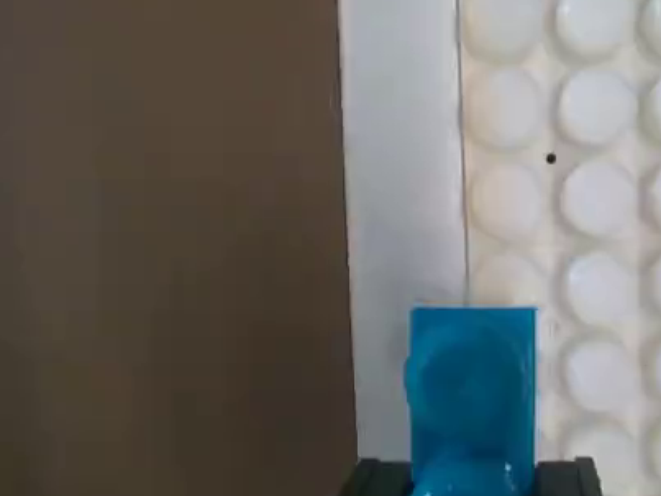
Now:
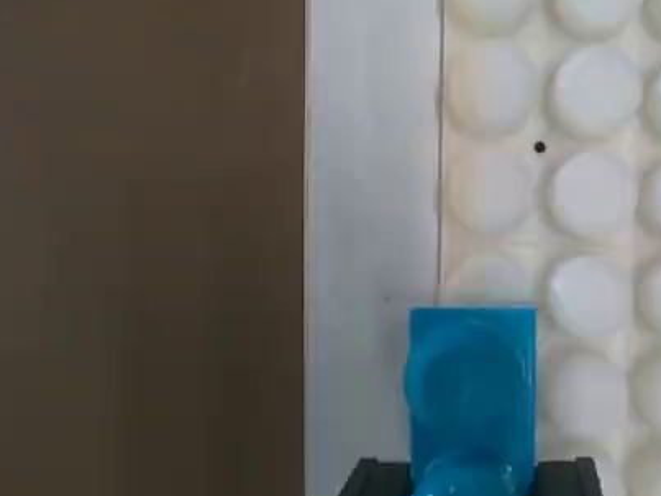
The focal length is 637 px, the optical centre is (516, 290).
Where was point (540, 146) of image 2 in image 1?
[551, 157]
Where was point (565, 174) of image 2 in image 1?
[574, 180]
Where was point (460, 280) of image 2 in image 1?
[485, 279]
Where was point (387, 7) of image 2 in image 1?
[410, 42]
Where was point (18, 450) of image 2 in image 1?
[108, 448]
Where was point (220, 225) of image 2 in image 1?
[272, 242]
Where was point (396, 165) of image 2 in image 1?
[424, 180]
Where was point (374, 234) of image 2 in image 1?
[408, 242]
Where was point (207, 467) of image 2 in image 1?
[270, 457]
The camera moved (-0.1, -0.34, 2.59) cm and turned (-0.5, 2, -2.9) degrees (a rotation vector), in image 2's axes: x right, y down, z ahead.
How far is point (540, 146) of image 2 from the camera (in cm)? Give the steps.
Same point in image 1: (551, 157)
Lens distortion: small
Corrected for the turn = (551, 157) rotated by (0.5, -2, 2.9) degrees = (536, 153)
Disparity in y = 153 - 146 = 7 px, too small to triangulate
Depth: about 19.8 cm
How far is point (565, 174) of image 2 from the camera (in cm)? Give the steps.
Same point in image 1: (574, 180)
Lens distortion: small
Corrected for the turn = (574, 180) rotated by (0.5, -2, 2.9) degrees = (557, 177)
Disparity in x = 557 - 565 = -8 px, too small to triangulate
Depth: about 19.1 cm
